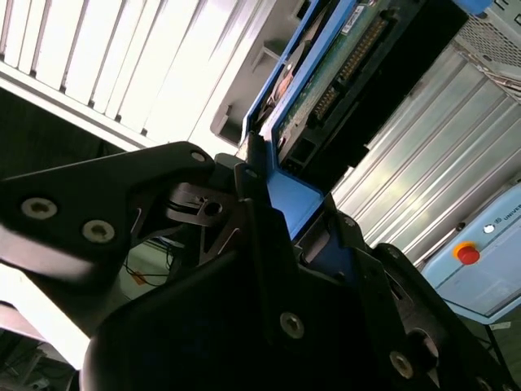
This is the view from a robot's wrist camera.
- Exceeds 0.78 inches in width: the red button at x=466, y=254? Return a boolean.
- true
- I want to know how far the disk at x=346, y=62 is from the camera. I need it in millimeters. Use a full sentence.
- From the lens, the disk at x=346, y=62 is about 114 millimeters away.
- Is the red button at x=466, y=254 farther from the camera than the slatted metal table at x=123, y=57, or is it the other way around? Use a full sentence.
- As for the red button at x=466, y=254 and the slatted metal table at x=123, y=57, the farther away is the red button.
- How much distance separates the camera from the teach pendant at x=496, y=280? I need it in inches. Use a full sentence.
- Looking through the camera, the teach pendant at x=496, y=280 is about 22 inches away.
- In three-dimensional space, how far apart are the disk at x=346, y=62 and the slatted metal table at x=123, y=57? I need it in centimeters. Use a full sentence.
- Going straight from the disk at x=346, y=62 to the slatted metal table at x=123, y=57 covers 39 centimeters.
